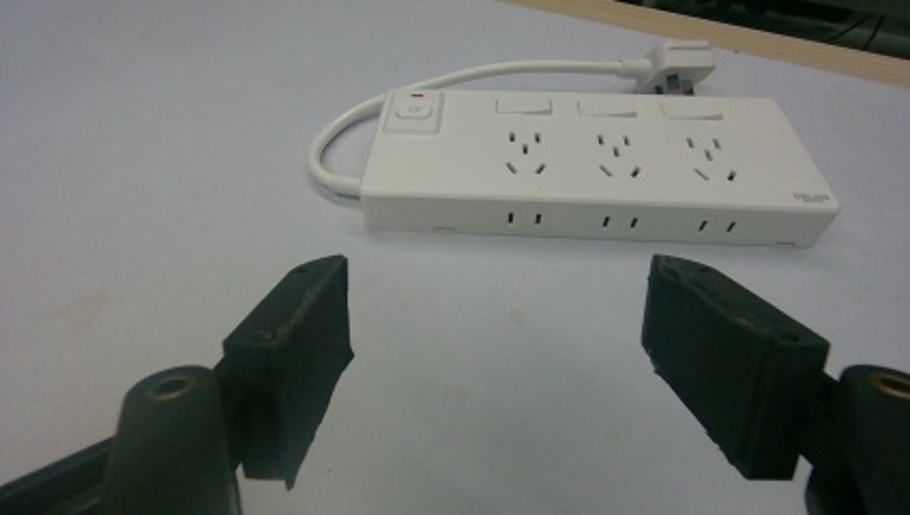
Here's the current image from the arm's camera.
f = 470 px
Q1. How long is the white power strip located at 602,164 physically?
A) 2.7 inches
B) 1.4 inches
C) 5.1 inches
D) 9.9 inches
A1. D

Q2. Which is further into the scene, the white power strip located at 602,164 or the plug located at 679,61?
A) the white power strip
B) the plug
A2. B

